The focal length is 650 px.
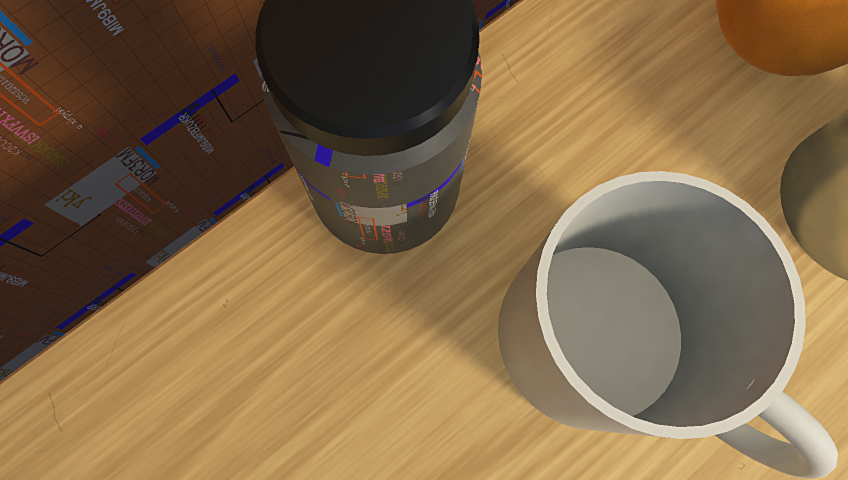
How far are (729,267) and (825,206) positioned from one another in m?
0.070

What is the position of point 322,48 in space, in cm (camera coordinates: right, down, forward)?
(-2.5, -4.8, 16.3)

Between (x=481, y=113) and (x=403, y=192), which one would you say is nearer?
(x=403, y=192)

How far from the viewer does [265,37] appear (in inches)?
6.42

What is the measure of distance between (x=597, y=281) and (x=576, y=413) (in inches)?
2.97

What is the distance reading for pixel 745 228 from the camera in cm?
19.4

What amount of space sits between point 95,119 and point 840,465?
437 millimetres

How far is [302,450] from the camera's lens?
24.9cm

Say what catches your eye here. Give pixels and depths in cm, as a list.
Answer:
- jar [374,110]: 15.9 cm

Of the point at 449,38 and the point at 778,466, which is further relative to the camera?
the point at 778,466

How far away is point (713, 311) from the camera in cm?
23.1

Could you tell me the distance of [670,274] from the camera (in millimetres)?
252

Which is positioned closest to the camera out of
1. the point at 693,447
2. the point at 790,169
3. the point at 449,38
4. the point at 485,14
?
the point at 449,38

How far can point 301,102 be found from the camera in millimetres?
159

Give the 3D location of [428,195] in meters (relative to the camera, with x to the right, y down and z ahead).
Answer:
(0.001, -0.014, 0.208)

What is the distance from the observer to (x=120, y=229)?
541mm

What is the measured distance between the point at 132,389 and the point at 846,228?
0.919 feet

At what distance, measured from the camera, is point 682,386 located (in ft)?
0.783
